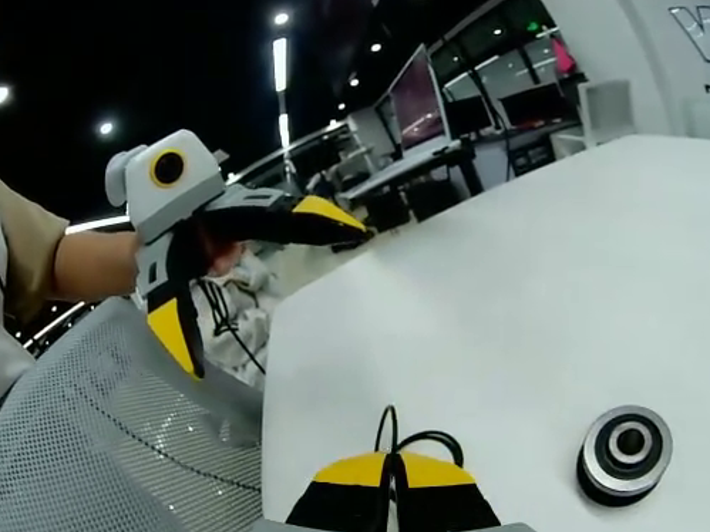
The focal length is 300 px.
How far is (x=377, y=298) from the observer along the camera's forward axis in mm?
343

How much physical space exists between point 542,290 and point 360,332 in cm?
17.3

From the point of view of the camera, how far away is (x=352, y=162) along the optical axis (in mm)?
3801

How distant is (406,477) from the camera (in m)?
0.073

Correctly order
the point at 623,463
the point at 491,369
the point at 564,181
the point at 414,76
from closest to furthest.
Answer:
the point at 623,463
the point at 491,369
the point at 564,181
the point at 414,76

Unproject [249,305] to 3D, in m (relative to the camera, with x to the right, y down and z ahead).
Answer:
(-0.328, 0.113, 0.890)

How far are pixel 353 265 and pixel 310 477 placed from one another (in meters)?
0.379

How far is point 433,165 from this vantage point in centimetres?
60.4

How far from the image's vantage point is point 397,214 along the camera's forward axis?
3.181 meters

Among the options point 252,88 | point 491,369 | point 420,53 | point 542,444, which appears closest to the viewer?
point 542,444

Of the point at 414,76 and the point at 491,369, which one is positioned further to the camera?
the point at 414,76

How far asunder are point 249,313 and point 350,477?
2.622ft

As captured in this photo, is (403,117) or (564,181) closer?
(564,181)

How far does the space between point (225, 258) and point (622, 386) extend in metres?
0.301

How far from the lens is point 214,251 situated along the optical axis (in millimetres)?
242

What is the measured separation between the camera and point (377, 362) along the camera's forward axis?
232 mm

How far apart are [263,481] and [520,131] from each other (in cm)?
225.0

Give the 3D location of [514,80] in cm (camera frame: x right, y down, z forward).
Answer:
(184.0, -239.9, 284.3)

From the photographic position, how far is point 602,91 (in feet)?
3.359

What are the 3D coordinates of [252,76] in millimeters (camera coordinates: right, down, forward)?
(-1215, -2169, 2792)

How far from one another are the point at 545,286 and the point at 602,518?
187 millimetres

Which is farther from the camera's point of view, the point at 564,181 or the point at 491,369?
the point at 564,181

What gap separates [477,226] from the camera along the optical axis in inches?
15.73
